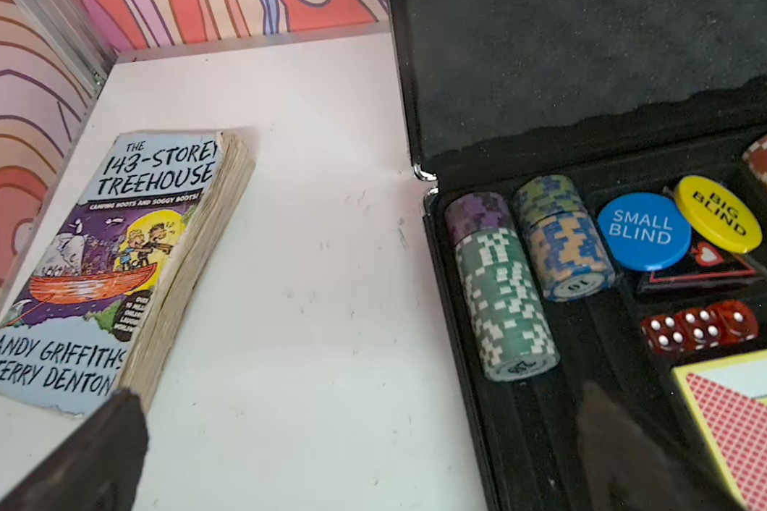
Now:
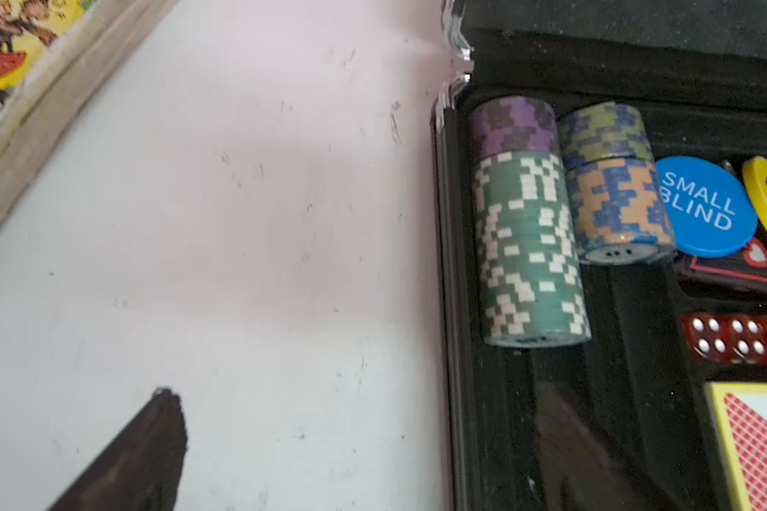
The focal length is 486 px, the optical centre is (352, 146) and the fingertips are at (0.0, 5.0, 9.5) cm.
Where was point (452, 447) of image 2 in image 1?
[481, 466]
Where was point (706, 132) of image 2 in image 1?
[633, 171]
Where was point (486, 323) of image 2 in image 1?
[481, 363]
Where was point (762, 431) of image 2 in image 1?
[724, 397]
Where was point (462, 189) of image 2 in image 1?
[447, 270]
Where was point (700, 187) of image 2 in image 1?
[643, 214]
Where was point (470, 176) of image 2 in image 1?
[453, 259]
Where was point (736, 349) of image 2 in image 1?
[693, 337]
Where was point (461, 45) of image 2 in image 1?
[419, 173]
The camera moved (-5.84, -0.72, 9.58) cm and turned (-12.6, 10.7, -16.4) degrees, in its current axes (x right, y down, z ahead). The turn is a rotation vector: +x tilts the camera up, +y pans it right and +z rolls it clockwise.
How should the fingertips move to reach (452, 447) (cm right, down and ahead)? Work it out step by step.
Same point in image 1: (481, 466)
Lens distortion: small
Without the rotation = (481, 466) rotated by (12.6, -10.7, 16.4) degrees = (311, 336)
Disparity in x = 311 - 452 = -141 px
Pixels from centre = 311 - 352 = -41 px
Depth = (focal length * move right - pixels from centre * move ahead) / disparity = (486 * (-5.84) - (-41) * 9.58) / (-141) = (-2838.24 - (-392.78)) / (-141) = -2445.46 / (-141) = 17.3 cm
Right of the camera ~ 3.6 cm
Down from the camera ~ 10.0 cm
From the fingertips = (right, down, depth) - fingertips = (3.6, 10.0, 17.3) - (0.0, 5.0, 9.5) = (3.6, 5.0, 7.8) cm
Between the fingers? no
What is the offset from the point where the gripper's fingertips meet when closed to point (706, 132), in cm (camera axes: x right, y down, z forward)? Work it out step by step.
Same point in image 1: (633, 171)
Lens distortion: small
Without the rotation = (633, 171) rotated by (12.6, -10.7, 16.4) degrees = (521, 127)
Disparity in x = 521 - 706 = -185 px
Pixels from centre = 521 - 352 = 169 px
Depth = (focal length * move right - pixels from centre * move ahead) / disparity = (486 * (-5.84) - 169 * 9.58) / (-185) = (-2838.24 - 1619.02) / (-185) = -4457.26 / (-185) = 24.1 cm
Right of the camera = (x - centre x) * depth / focal length = (706 - 352) * 24.1 / 486 = 17.6 cm
Down from the camera = (y - centre y) * depth / focal length = (132 - 146) * 24.1 / 486 = -0.7 cm
From the fingertips = (right, down, depth) - fingertips = (17.6, -0.7, 24.1) - (0.0, 5.0, 9.5) = (17.6, -5.7, 14.6) cm
Between the fingers? no
